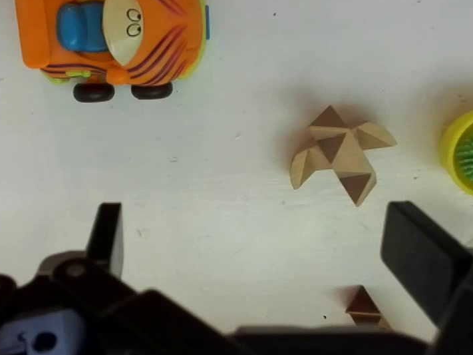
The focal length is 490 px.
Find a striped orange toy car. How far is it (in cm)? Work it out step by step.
Position in the image: (115, 24)
Edges: (19, 34), (207, 17)
Apparent span = sqrt((207 - 19)^2 + (34 - 17)^2) = 189 px
Actual span: about 12.9 cm
Distance = focal length * actual span / apparent span = 490 * 12.9 / 189 = 33.4 cm
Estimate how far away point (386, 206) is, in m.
0.365
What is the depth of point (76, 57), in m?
0.339
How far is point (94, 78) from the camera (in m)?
0.366
